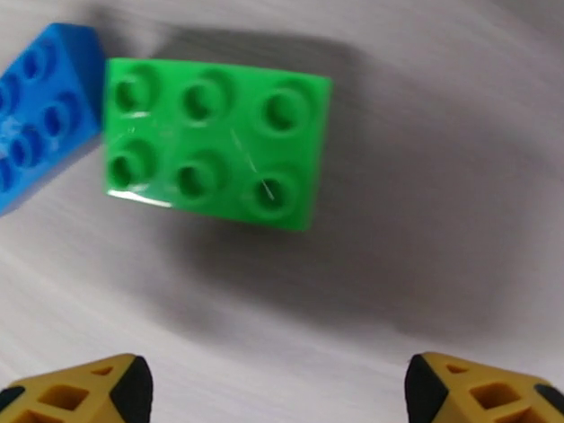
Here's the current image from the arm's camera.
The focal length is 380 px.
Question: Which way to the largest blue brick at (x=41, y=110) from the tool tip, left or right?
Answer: left

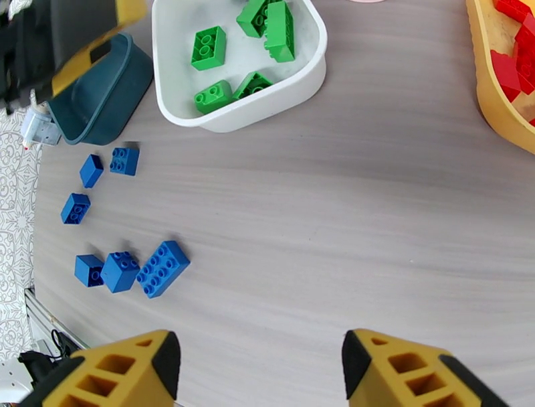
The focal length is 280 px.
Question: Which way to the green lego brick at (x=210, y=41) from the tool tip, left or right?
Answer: left

